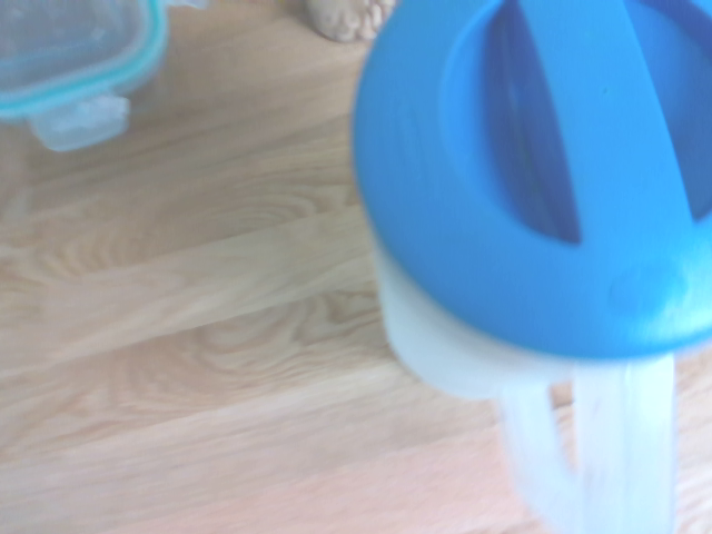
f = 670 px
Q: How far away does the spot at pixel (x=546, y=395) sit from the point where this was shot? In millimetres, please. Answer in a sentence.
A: The spot at pixel (x=546, y=395) lies at roughly 394 millimetres from the camera.
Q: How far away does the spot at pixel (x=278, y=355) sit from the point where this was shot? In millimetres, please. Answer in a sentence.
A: The spot at pixel (x=278, y=355) lies at roughly 403 millimetres from the camera.
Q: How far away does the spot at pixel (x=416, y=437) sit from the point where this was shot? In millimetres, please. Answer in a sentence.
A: The spot at pixel (x=416, y=437) lies at roughly 389 millimetres from the camera.
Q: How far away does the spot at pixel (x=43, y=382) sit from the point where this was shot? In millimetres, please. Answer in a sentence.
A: The spot at pixel (x=43, y=382) lies at roughly 403 millimetres from the camera.
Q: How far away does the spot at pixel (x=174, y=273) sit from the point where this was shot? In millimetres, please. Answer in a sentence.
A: The spot at pixel (x=174, y=273) lies at roughly 418 millimetres from the camera.
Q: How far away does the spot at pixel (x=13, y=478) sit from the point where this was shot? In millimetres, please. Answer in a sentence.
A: The spot at pixel (x=13, y=478) lies at roughly 390 millimetres from the camera.
